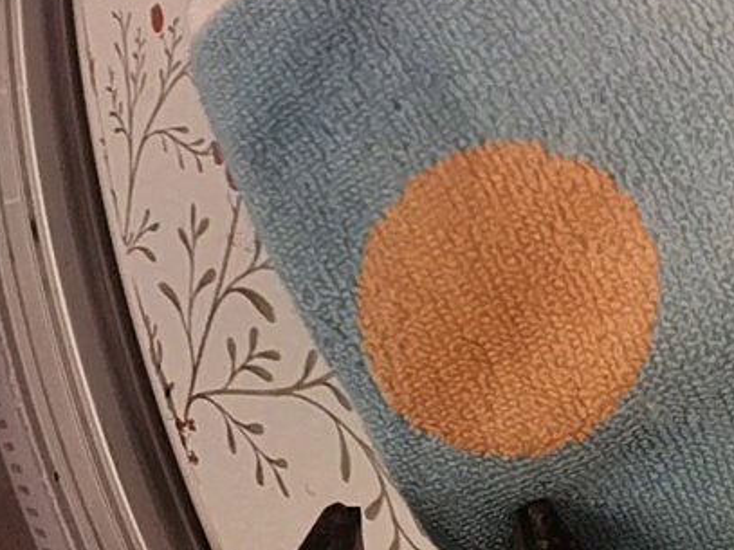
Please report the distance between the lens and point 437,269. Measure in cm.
Close to 8.7 cm.
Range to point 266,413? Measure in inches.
Around 5.6 in.
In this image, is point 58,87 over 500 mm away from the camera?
No
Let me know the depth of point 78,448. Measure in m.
0.212 m or so.
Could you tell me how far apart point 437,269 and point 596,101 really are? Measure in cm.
That's roughly 3.2 cm.
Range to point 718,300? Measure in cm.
I'd estimate 7.0 cm.
